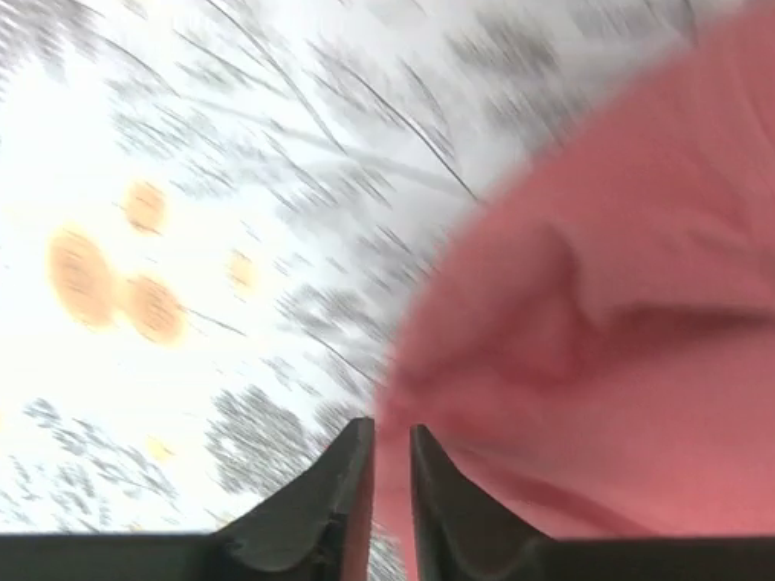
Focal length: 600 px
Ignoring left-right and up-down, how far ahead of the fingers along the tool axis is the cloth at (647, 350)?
13 mm.

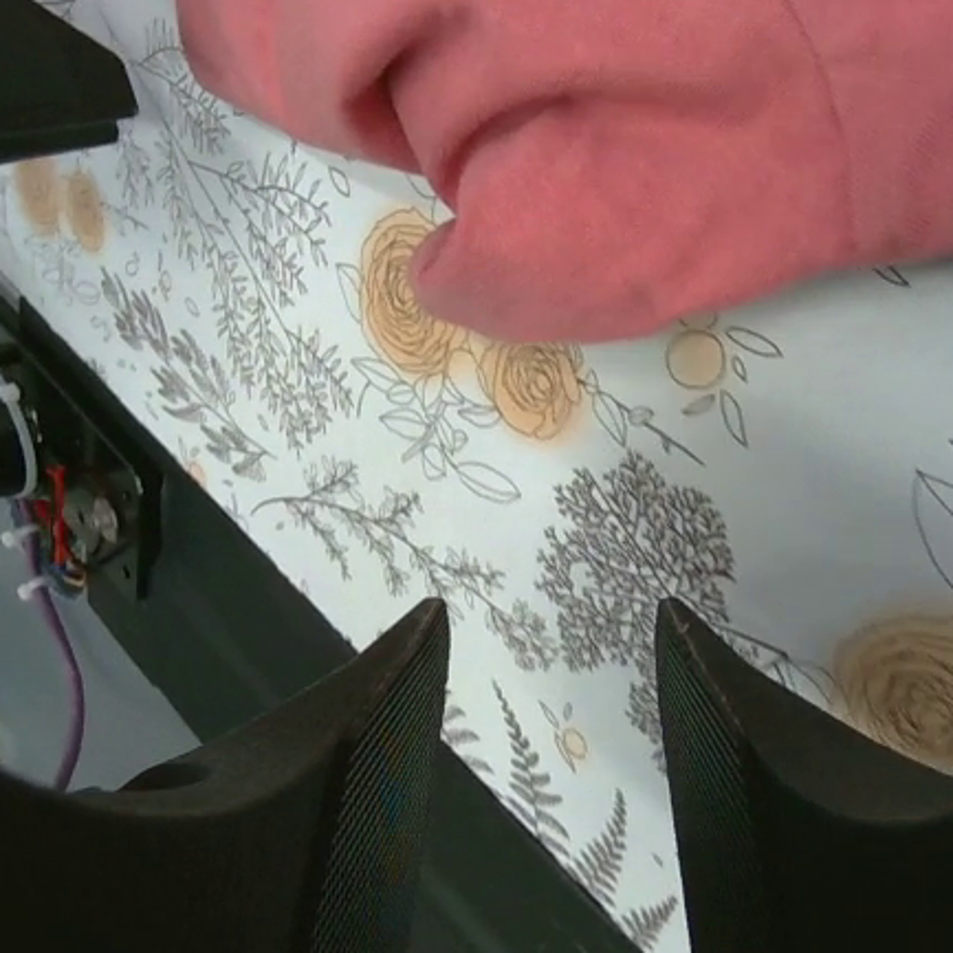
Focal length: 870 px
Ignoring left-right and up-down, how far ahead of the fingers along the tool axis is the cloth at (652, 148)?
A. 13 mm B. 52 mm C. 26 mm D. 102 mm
B

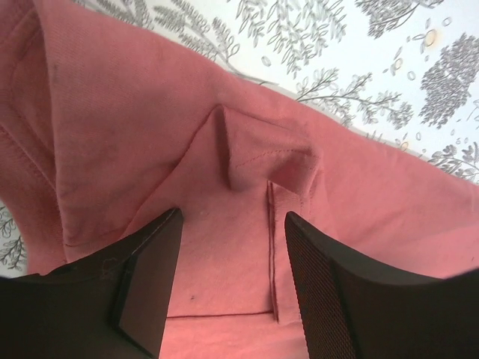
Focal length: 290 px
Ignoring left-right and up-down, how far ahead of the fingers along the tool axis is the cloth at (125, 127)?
10 mm.

